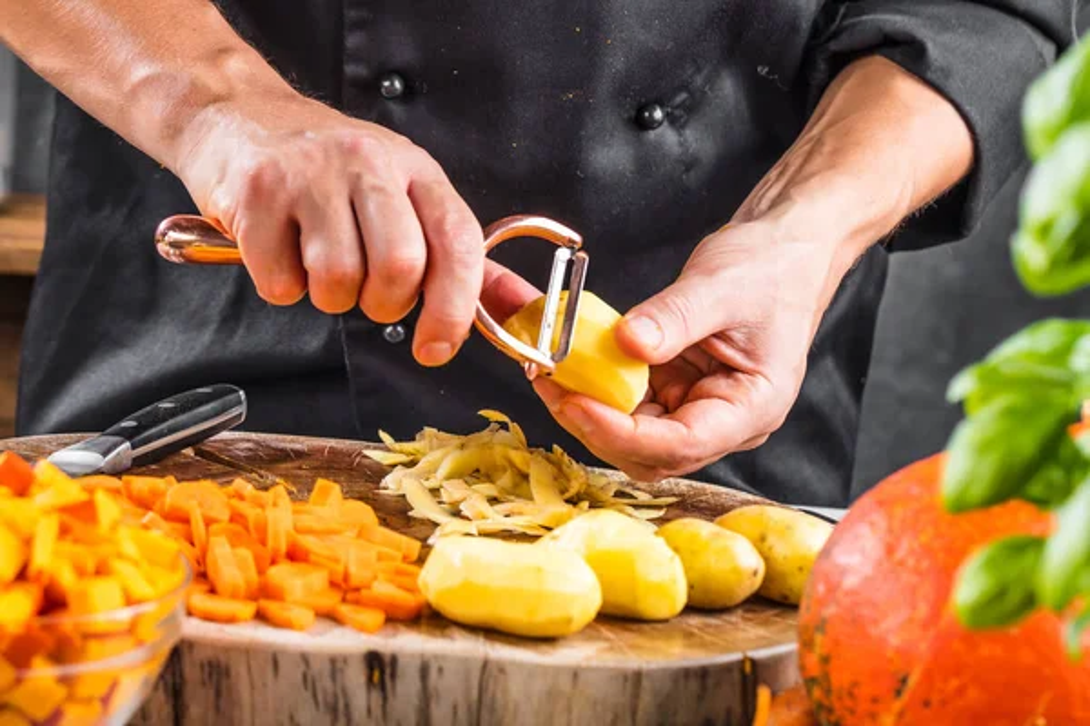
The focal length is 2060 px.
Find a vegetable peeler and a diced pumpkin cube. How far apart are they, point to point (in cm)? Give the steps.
Vegetable peeler: pixel (525, 225), depth ~ 85.4 cm
Diced pumpkin cube: pixel (220, 608), depth ~ 73.5 cm
Gap across the image ~ 18.0 cm
Depth gap = 85.4 - 73.5 = 11.9 cm
Straight-line distance = sqrt(gap across the image**2 + depth gap**2) = sqrt(18.0**2 + 11.9**2) = 21.6 cm
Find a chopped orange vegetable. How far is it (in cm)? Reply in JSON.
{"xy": [389, 601], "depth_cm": 76.0}
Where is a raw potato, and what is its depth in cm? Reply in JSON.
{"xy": [511, 587], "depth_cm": 73.9}
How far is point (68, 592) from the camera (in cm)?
61.6
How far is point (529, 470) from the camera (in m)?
0.93
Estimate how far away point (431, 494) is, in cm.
93.0
